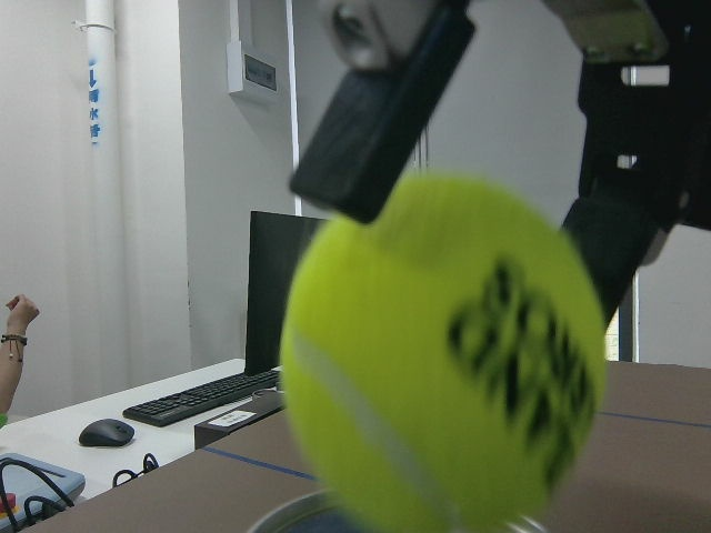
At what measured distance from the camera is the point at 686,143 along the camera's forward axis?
139mm

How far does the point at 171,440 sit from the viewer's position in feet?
3.348

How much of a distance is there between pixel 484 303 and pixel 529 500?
1.82 inches

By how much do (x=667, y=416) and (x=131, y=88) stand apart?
7.837ft

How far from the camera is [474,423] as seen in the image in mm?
93

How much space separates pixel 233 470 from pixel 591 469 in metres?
0.441

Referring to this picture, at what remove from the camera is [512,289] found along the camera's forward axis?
0.311 ft

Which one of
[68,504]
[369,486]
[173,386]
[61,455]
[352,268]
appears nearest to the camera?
[352,268]

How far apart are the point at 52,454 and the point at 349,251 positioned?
1096mm

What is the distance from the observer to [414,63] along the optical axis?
0.093m

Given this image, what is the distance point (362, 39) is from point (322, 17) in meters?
0.012

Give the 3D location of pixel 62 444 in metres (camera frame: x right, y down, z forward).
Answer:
(-0.577, 0.347, 1.012)

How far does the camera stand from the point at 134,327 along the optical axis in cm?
242.0

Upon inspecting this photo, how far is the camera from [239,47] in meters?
2.475

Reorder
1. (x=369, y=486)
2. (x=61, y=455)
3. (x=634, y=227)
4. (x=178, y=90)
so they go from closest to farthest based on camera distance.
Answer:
(x=369, y=486), (x=634, y=227), (x=61, y=455), (x=178, y=90)

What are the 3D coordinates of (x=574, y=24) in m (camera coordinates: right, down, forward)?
(0.056, -0.062, 0.131)

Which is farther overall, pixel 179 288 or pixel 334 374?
pixel 179 288

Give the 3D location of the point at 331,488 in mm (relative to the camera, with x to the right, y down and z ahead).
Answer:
(-6, 55, 130)

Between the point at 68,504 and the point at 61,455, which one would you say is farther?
the point at 61,455

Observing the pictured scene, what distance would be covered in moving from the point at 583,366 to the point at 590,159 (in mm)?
76

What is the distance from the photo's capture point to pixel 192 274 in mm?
2290

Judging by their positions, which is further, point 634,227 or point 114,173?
point 114,173

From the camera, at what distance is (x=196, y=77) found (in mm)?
2307
